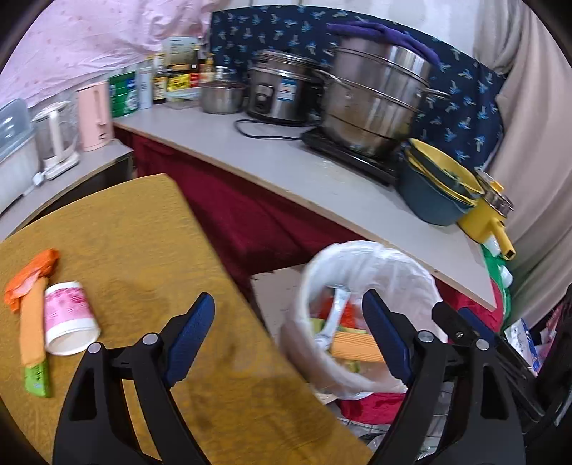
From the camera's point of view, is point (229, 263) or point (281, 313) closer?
point (281, 313)

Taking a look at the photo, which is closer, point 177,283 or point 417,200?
point 177,283

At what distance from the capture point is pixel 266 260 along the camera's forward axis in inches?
29.58

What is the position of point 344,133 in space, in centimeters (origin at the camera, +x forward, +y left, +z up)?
(50.6, -14.7, 25.0)

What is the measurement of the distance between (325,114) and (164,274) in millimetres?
530

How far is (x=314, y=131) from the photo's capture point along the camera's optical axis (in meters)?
0.572

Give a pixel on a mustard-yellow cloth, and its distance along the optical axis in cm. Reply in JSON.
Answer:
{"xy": [136, 243], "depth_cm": 28.4}

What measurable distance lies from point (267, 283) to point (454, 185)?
50.3cm

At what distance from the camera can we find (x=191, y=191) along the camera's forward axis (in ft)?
2.242

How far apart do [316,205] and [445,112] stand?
0.688 metres

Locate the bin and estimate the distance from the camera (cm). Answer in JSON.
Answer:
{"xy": [358, 265], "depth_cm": 38.0}

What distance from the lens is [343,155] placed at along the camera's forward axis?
0.526 meters

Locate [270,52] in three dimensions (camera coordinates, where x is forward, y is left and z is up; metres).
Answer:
(0.540, 0.053, 0.584)

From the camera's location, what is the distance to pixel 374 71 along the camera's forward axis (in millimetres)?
369

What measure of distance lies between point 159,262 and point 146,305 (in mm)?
70

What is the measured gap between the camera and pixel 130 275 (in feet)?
0.805

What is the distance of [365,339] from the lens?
34.0cm

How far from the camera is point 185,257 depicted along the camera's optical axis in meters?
0.293

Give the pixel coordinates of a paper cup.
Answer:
(70, 318)

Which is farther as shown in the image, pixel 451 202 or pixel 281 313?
pixel 281 313
